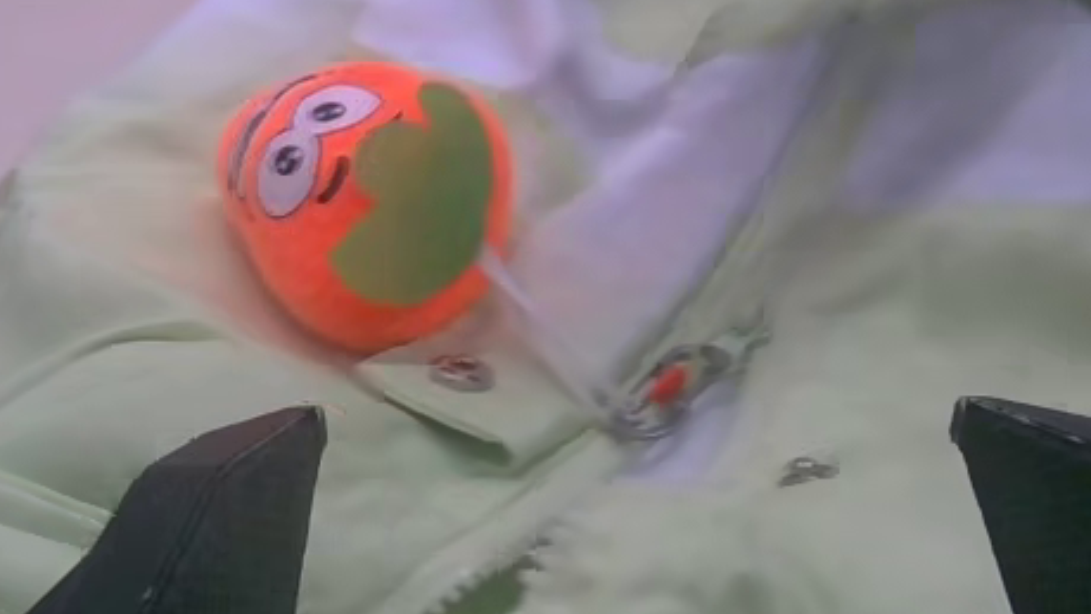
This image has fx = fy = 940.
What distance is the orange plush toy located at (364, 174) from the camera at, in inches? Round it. 7 inches
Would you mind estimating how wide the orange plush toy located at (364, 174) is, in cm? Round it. 6 centimetres
